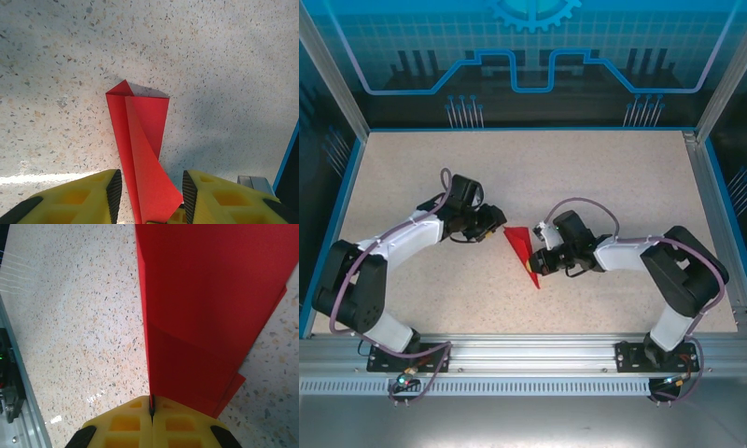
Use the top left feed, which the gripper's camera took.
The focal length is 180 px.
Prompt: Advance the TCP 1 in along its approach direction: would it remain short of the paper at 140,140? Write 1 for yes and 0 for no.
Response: 1

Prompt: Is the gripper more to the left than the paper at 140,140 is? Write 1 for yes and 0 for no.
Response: 0

